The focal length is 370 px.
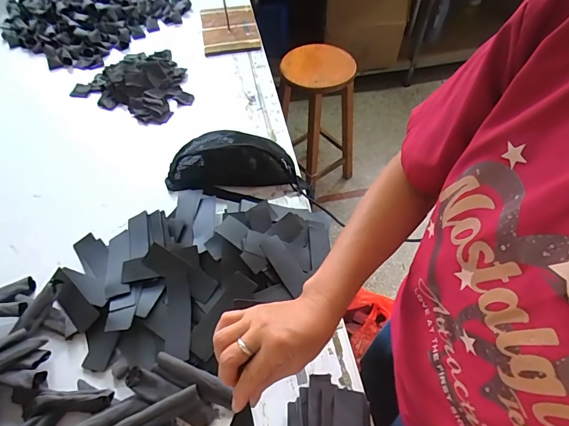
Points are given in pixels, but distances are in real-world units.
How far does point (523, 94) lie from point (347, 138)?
1413 millimetres

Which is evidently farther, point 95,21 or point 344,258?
point 95,21

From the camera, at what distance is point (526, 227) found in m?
0.251

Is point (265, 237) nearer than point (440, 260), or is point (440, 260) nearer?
point (440, 260)

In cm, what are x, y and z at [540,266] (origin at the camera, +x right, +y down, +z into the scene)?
(16.7, 3.5, 24.2)

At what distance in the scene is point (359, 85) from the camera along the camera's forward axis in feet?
7.058

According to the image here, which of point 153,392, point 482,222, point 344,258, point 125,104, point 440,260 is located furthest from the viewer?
point 125,104

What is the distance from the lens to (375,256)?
43.5cm

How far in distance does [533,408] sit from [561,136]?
0.178 meters

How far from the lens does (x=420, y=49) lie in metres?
2.120

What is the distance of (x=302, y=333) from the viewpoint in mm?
364

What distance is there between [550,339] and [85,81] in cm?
126.7

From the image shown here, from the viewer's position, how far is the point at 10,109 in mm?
1076

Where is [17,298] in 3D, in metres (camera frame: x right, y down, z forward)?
(-0.498, 0.160, 0.695)

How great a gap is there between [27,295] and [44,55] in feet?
2.750

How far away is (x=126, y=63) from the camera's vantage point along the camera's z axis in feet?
3.471

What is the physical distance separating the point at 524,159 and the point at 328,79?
3.841ft

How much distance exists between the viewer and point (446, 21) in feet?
7.037

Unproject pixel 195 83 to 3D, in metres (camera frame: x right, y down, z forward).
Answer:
(-0.265, -0.387, 1.111)

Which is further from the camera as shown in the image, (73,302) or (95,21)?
(95,21)

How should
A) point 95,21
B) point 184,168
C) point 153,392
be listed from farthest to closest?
point 95,21, point 184,168, point 153,392

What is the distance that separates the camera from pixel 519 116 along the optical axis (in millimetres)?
267

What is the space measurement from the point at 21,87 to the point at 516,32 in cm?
129.2
